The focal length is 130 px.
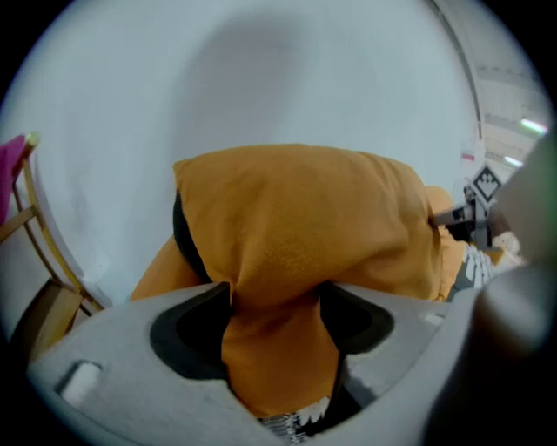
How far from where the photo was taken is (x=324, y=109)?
0.909 ft

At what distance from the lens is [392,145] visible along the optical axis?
33.7 centimetres

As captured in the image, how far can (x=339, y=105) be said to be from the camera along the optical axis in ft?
0.911
